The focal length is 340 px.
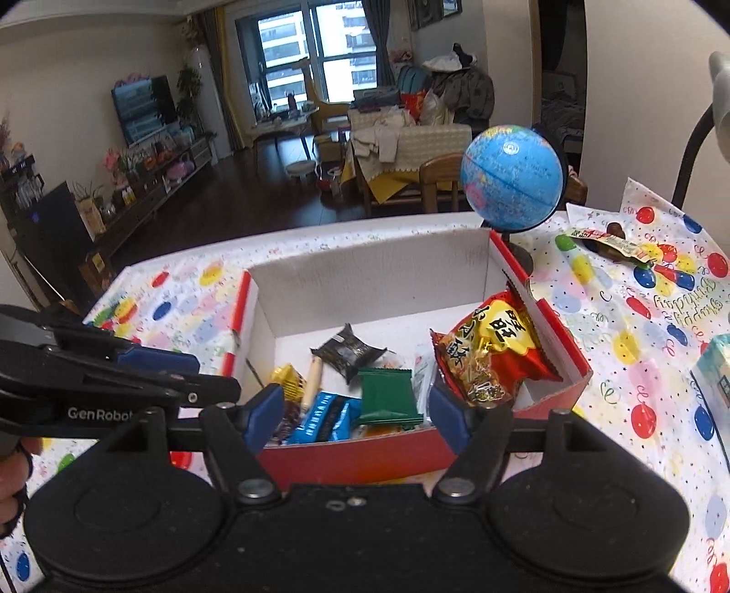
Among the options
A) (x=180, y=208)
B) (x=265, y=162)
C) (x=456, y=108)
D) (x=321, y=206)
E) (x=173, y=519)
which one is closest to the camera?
(x=173, y=519)

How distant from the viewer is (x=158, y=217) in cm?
292.1

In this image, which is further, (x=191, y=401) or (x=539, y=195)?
(x=539, y=195)

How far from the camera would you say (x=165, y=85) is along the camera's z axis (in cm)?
301.7

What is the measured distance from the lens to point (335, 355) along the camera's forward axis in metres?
0.364

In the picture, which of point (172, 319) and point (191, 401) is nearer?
point (191, 401)

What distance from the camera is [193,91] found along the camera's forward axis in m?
3.362

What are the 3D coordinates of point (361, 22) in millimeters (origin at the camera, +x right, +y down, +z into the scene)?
(40, -3898, 3371)

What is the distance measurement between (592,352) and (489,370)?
0.680 ft

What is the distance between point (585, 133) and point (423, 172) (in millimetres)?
648

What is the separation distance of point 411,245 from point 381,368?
0.137 metres

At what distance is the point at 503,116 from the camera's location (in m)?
1.688

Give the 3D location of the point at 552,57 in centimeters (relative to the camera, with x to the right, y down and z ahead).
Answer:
(273.0, -357.1, 318.5)

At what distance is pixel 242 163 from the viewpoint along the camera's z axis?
3.737 metres

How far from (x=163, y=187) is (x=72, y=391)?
3.635 m

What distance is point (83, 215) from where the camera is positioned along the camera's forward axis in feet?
6.125

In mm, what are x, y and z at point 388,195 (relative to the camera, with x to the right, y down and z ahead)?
(187, -710, 2016)

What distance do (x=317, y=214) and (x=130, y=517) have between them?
242.5 cm

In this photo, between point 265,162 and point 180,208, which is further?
point 265,162

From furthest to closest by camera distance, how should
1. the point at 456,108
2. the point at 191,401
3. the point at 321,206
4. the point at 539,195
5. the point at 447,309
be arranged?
the point at 321,206 → the point at 456,108 → the point at 447,309 → the point at 539,195 → the point at 191,401

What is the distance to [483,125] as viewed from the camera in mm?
1709

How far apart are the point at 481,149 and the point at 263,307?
0.321m

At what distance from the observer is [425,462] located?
0.812 feet
